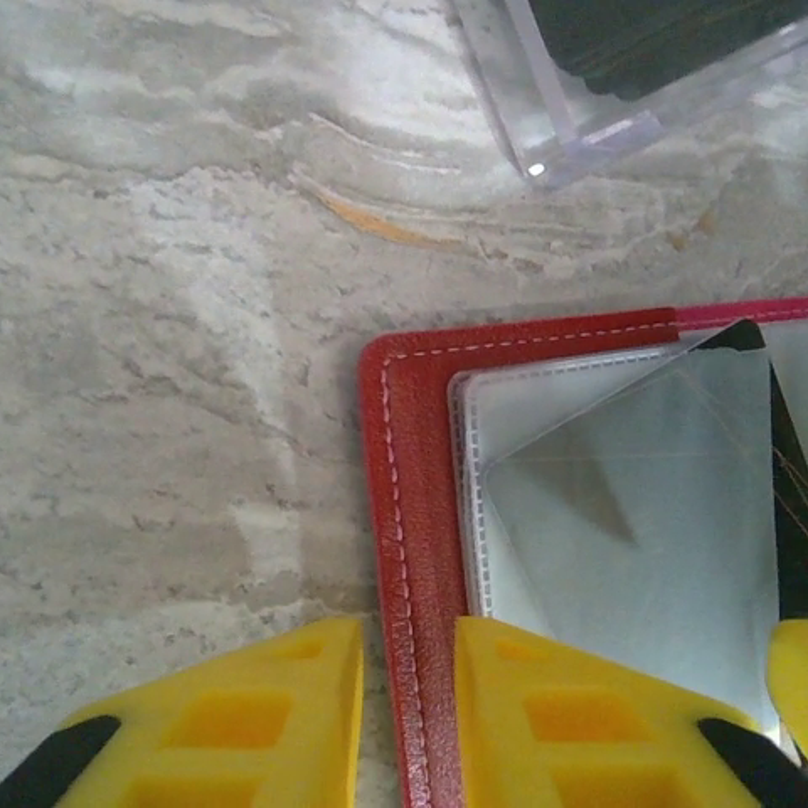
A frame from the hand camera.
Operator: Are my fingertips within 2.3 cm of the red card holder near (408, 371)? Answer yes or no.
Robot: No.
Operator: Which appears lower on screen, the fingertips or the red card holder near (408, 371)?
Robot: The fingertips.
